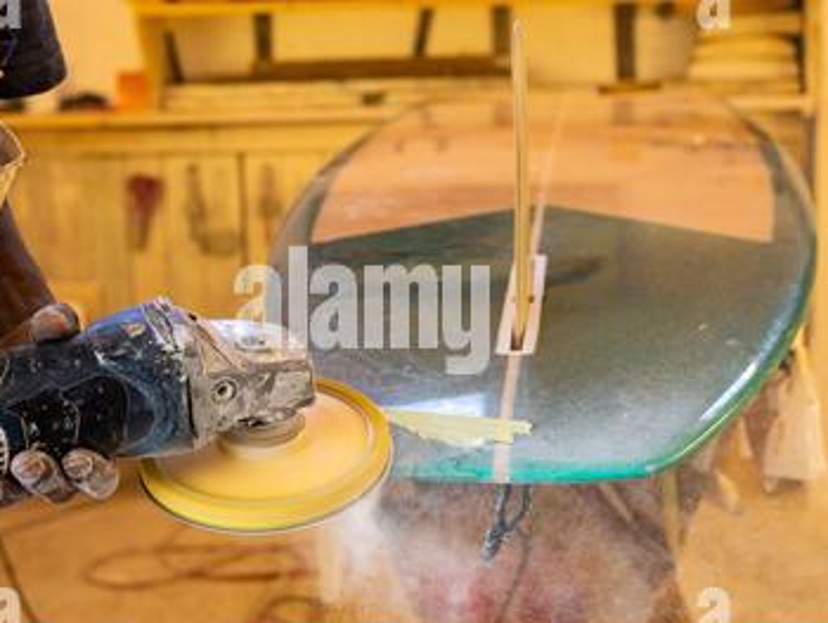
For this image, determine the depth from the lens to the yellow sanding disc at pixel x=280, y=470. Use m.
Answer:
1.134 m
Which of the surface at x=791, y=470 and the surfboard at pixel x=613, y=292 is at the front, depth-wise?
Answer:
the surfboard at pixel x=613, y=292
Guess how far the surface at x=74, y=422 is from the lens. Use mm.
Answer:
1065 mm
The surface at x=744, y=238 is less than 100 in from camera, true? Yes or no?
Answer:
yes
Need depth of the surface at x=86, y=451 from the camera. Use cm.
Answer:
106.4 cm
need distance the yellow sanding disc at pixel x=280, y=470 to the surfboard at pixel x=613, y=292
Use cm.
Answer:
56.4 cm
